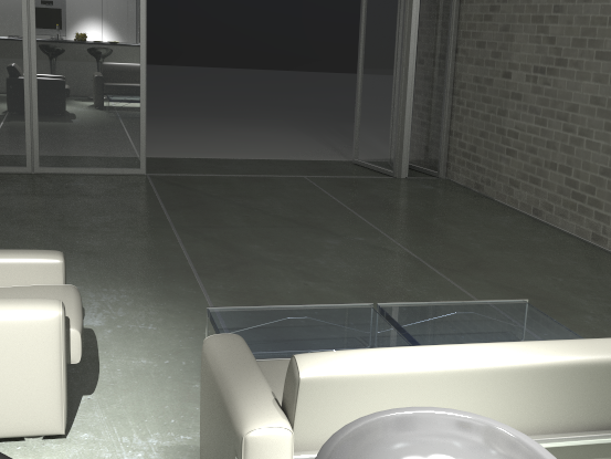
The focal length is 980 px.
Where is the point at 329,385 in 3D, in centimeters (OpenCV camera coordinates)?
(7, 42, 264)

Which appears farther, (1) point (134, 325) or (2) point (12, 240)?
(2) point (12, 240)

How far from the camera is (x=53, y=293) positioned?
421cm

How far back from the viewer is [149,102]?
18156 millimetres

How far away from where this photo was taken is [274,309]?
467 centimetres

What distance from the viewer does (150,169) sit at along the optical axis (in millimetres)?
10389

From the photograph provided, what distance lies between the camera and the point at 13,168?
974 centimetres

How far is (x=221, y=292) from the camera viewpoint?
5.87 meters

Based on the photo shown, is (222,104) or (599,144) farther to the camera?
(222,104)

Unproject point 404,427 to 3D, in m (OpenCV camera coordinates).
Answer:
(0.18, 0.35, 1.72)

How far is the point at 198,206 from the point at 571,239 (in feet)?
10.4

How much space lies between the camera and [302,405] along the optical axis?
105 inches

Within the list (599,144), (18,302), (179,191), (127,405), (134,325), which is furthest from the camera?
(179,191)

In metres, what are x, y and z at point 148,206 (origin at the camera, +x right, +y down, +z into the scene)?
(-1.32, -0.19, 8.42)

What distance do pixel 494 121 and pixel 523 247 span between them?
7.86ft

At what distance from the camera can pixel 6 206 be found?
8136 mm

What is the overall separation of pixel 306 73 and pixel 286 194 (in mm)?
22153

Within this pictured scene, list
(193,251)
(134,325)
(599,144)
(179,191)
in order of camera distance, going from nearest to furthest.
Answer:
1. (134,325)
2. (193,251)
3. (599,144)
4. (179,191)

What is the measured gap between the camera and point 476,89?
9990 mm

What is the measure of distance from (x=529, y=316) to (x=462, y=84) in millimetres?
5999

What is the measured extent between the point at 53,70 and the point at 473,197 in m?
4.24

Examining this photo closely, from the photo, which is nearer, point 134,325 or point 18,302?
point 18,302

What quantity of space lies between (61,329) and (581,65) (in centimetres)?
555
